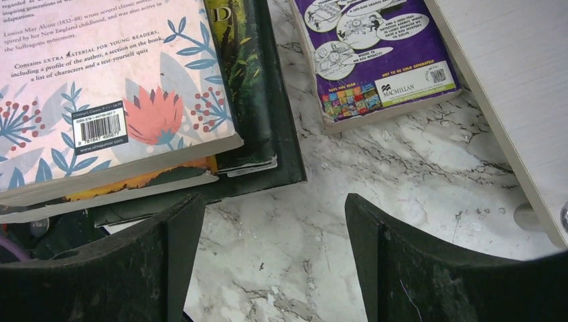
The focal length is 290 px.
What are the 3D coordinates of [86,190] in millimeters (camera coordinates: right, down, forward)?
(-109, 15, 156)

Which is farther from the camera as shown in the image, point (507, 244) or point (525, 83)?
point (507, 244)

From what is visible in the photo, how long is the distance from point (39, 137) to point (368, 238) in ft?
0.522

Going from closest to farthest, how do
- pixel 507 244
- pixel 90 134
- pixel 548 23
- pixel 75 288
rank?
pixel 75 288 < pixel 90 134 < pixel 548 23 < pixel 507 244

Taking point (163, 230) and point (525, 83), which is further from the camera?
point (525, 83)

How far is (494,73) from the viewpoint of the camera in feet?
0.711

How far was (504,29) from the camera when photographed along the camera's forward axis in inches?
8.67

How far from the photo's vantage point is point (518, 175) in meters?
0.211

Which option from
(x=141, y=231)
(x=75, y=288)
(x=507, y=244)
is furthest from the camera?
(x=507, y=244)

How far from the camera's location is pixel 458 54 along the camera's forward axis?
0.231 metres

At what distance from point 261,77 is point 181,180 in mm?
84

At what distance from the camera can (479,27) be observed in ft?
0.737

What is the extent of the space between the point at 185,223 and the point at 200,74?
0.075 meters

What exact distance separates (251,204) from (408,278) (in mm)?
246

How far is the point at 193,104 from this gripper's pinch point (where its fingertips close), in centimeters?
6.1

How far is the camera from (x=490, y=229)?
25.7 cm

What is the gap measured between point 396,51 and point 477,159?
0.127m

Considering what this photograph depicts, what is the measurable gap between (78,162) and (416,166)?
267mm

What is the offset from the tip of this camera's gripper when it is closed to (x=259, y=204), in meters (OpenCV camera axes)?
(-0.022, 0.026, 0.160)

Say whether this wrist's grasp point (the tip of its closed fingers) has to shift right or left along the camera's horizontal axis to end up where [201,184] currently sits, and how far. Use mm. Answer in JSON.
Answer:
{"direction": "left", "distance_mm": 46}

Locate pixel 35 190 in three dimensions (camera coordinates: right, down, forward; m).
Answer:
(-0.122, 0.013, 0.140)

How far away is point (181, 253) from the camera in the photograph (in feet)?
0.373

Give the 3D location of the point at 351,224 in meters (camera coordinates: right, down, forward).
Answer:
(0.031, 0.029, 0.135)

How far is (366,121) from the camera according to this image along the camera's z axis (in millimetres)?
284

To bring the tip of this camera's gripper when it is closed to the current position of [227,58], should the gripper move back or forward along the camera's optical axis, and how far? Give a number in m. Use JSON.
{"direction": "forward", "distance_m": 0.048}

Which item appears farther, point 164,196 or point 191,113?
point 164,196

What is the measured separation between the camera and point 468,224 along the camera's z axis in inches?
10.31
